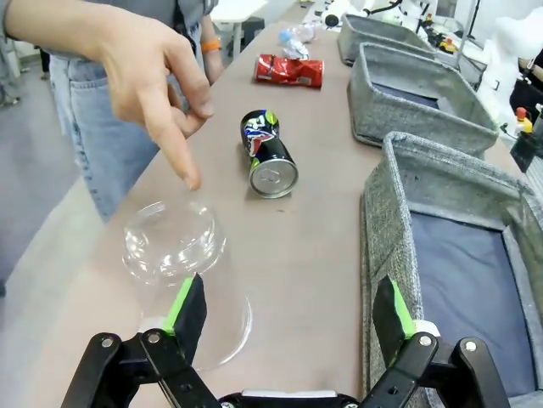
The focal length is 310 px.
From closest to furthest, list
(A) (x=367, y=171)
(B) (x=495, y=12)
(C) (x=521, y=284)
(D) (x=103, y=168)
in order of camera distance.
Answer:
(C) (x=521, y=284), (A) (x=367, y=171), (D) (x=103, y=168), (B) (x=495, y=12)

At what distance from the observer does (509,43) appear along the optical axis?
0.619 m

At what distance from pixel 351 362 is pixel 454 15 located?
3.198 m

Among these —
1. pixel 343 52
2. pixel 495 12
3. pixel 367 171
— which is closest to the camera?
pixel 367 171

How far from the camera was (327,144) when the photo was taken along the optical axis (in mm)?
415

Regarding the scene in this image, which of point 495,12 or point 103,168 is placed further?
point 495,12

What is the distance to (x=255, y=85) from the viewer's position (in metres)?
0.529

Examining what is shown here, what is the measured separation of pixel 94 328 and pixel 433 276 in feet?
1.010

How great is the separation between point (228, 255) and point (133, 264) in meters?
0.089

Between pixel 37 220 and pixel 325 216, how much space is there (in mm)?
1698

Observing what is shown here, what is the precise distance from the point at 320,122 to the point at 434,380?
0.414 metres

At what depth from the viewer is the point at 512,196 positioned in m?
0.304

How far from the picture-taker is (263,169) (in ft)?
1.010

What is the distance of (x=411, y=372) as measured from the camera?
3.02 inches

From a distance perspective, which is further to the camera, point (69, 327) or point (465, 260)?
point (465, 260)

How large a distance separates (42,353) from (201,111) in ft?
0.822

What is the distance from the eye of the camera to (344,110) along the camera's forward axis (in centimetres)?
48.8

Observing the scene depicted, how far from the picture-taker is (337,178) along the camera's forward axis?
0.365 meters

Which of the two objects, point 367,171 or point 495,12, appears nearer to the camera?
point 367,171

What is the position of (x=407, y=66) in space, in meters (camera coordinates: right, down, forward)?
(0.284, -0.302, 0.569)

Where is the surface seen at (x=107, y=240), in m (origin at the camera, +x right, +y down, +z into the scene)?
(-0.166, 0.031, 0.274)

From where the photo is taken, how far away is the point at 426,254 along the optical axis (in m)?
0.284

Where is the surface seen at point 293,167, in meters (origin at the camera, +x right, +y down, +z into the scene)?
(0.020, -0.041, 0.313)
